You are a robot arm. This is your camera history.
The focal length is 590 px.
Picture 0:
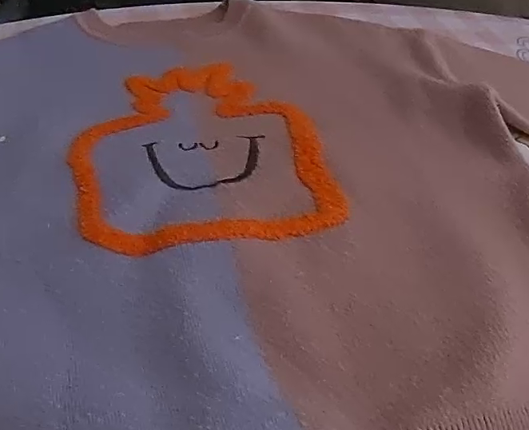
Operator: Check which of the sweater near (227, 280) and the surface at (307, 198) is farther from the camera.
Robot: The surface at (307, 198) sits farther back.
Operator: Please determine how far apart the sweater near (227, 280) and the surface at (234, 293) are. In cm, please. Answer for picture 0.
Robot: Close to 0.8 cm.
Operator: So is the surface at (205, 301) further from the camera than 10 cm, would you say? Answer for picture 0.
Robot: yes
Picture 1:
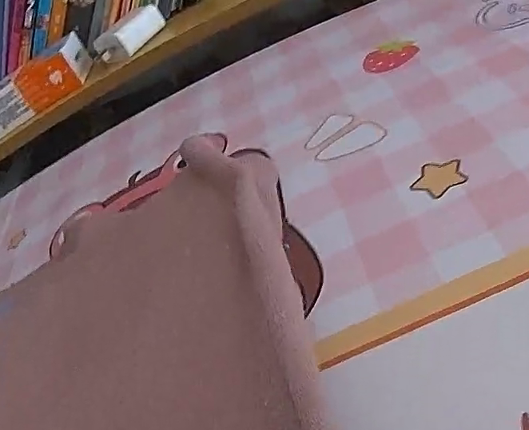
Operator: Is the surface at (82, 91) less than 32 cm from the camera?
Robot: no
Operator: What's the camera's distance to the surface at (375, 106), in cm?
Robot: I'd say 33.2 cm.
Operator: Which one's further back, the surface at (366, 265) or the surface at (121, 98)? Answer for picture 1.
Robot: Farther: the surface at (121, 98)
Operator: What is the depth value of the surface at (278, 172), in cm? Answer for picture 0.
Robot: About 31.8 cm from the camera.
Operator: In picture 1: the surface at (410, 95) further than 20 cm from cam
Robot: yes
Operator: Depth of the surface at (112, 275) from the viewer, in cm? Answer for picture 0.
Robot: Roughly 25.4 cm.
